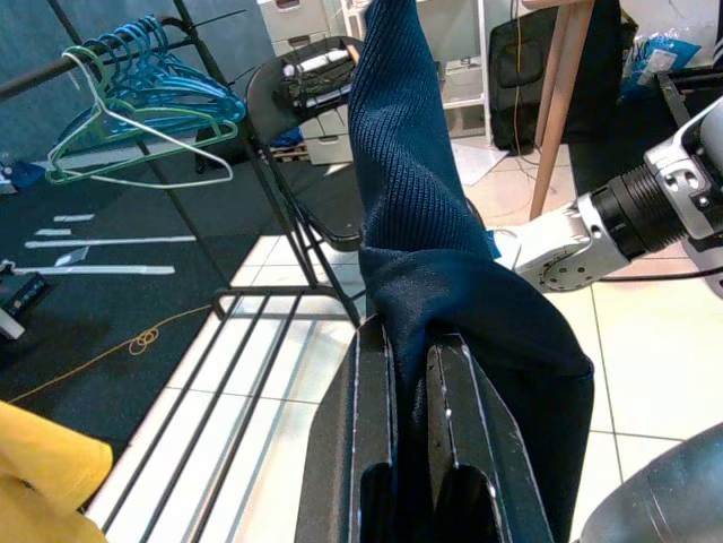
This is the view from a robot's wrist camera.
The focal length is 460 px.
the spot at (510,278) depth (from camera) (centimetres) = 10.4
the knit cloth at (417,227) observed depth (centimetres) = 10.0
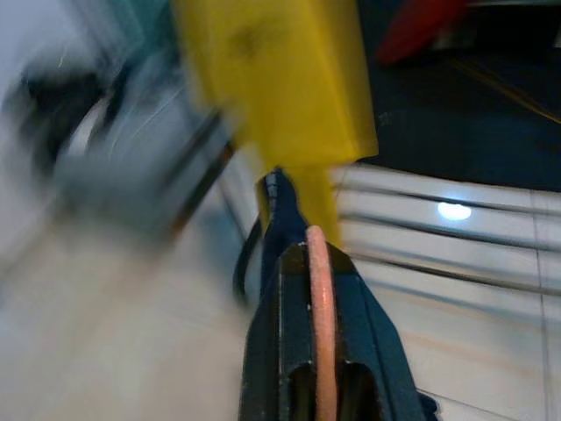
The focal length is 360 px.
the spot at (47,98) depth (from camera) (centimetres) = 90.0
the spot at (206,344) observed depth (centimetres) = 86.8
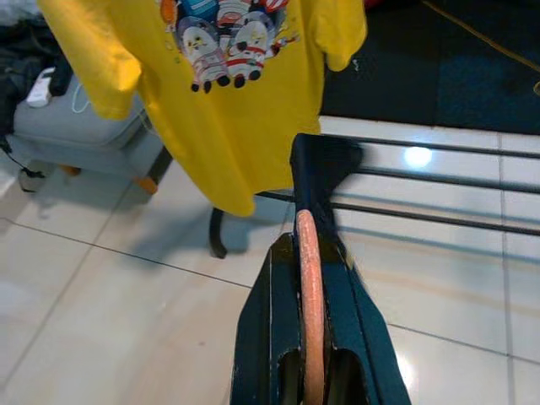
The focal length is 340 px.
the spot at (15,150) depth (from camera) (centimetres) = 90.8
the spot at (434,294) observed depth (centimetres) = 77.3
